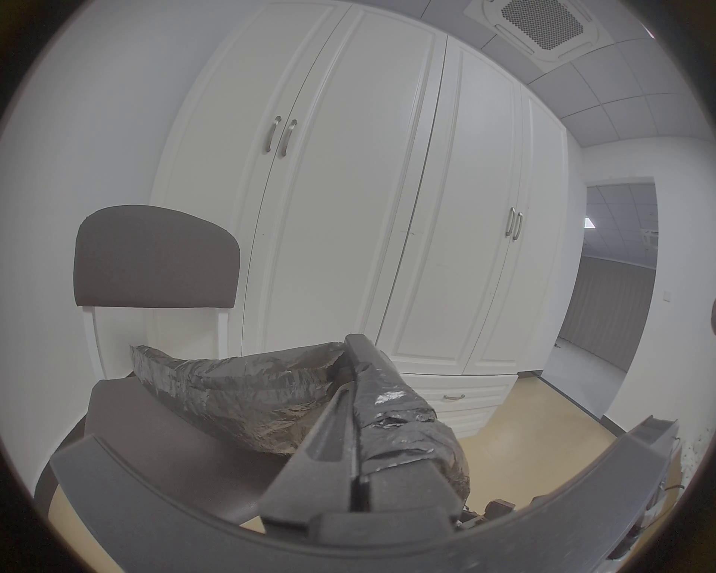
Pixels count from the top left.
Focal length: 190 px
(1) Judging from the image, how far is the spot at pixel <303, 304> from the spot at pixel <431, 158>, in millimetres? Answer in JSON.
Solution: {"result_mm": 558}
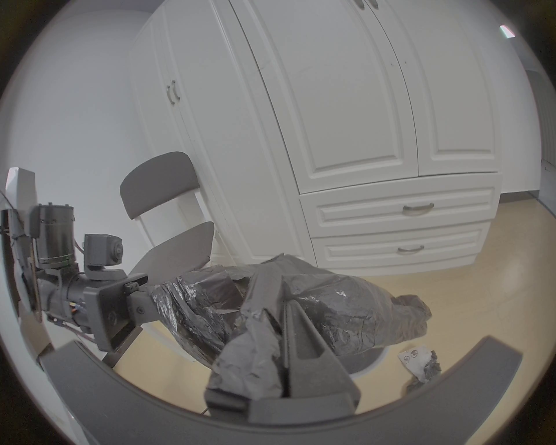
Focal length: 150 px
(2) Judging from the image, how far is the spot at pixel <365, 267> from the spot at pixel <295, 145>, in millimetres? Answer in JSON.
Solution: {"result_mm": 571}
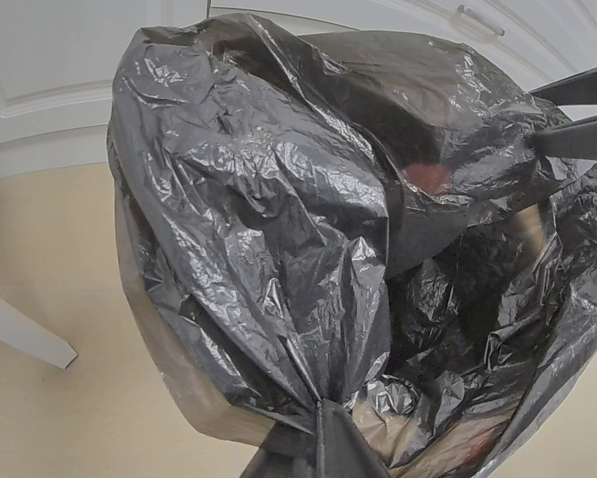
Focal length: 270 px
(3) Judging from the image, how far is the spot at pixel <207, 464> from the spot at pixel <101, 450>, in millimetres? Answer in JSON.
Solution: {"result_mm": 123}
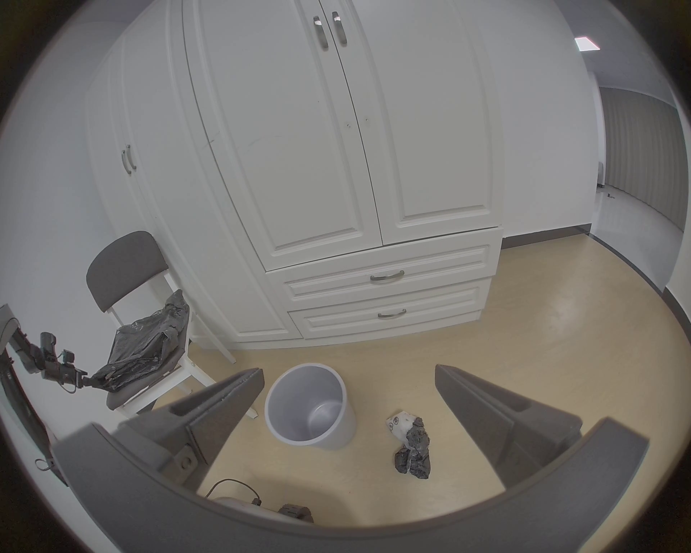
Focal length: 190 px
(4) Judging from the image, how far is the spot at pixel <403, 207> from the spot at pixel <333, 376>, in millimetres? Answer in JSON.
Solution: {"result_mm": 501}
